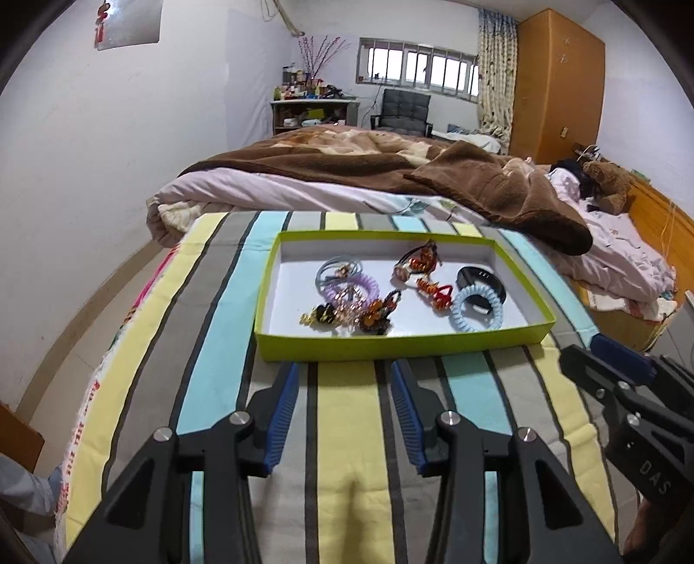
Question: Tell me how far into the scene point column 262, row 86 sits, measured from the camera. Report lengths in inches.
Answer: Roughly 65.1 inches.

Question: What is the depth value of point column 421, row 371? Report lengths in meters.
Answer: Its depth is about 0.203 meters.

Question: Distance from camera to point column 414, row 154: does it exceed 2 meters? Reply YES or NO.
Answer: NO

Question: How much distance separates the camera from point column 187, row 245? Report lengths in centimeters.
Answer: I'd estimate 31.7 centimeters.

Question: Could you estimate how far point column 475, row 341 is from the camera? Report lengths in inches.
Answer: About 8.0 inches.

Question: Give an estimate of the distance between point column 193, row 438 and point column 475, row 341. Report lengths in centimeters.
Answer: About 20.9 centimeters, straight-line.

